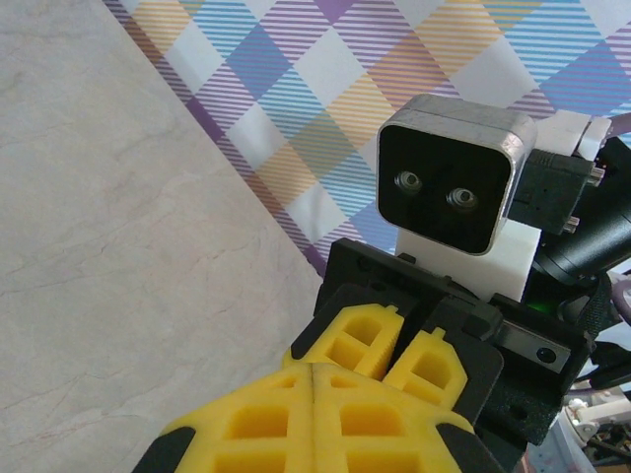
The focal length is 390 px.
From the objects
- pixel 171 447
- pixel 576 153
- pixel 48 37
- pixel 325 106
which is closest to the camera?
pixel 171 447

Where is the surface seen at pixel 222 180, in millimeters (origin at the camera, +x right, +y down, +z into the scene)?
(-136, -89, 603)

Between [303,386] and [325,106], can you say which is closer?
[303,386]

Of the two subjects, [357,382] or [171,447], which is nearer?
[171,447]

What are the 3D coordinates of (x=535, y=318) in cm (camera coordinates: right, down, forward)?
(8.3, 3.0, 14.0)

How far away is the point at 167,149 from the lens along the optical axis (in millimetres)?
539

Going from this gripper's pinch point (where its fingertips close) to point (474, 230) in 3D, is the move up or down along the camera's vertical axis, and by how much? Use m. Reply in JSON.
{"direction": "up", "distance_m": 0.038}

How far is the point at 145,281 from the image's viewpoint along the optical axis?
1.295 ft

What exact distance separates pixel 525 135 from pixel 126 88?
0.571m

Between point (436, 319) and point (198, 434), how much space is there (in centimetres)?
8.9

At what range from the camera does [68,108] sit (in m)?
0.439

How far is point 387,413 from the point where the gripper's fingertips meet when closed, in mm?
26

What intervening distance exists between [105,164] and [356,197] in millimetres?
404

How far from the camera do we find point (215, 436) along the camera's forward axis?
0.061m

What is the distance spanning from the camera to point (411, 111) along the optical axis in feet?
0.392

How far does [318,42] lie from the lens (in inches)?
24.38

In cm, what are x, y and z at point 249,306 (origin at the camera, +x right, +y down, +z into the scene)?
(-7.6, 8.8, 49.5)

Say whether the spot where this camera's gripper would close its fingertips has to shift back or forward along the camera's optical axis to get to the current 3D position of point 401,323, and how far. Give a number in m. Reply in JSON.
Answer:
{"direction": "forward", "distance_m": 0.039}

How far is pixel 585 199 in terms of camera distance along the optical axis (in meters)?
0.172

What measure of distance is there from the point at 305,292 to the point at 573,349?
0.491 metres

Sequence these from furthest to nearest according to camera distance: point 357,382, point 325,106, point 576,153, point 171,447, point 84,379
point 325,106 > point 84,379 > point 576,153 > point 357,382 > point 171,447

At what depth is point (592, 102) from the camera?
1.797ft

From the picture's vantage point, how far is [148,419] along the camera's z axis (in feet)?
1.059

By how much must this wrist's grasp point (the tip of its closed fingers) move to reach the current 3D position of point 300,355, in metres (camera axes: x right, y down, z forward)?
(-0.004, 0.002, 0.029)

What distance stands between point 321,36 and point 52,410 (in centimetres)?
59.6

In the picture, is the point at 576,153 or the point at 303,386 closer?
the point at 303,386
